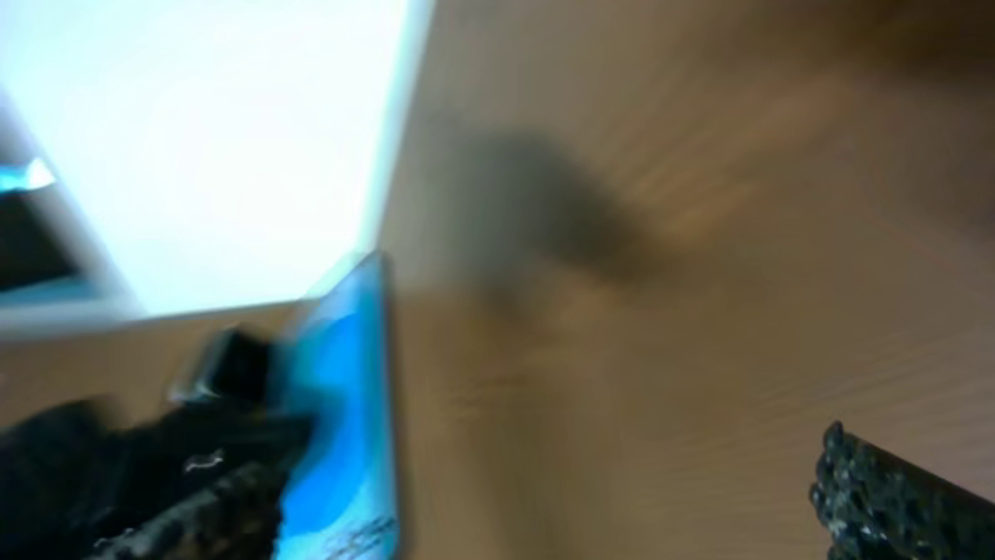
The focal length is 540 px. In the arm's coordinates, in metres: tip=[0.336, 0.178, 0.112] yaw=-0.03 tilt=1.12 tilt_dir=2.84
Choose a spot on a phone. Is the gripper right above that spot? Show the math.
Phone: pixel (339, 532)
Going straight down, the gripper lands at: (923, 389)
Gap right in the image: about -0.119 m
Gap up in the image: about -0.073 m
Image right, in the arm's axes = (cos(yaw), sin(yaw)) = (cos(-0.03), sin(-0.03)) = (1.000, -0.030)
Image up, in the arm's axes = (-sin(yaw), cos(yaw)) = (0.030, 1.000)
Move = gap right * image right + gap up * image up = -0.119 * (1.000, -0.030) + (-0.073) * (0.030, 1.000) = (-0.121, -0.069) m
Goal = tip + move = (0.336, 0.178) + (-0.121, -0.069) = (0.215, 0.109) m
Length of the move = sqrt((-0.121)^2 + (-0.069)^2) = 0.139 m
Lined up (within 0.02 m)? 0.139 >= 0.02, so no
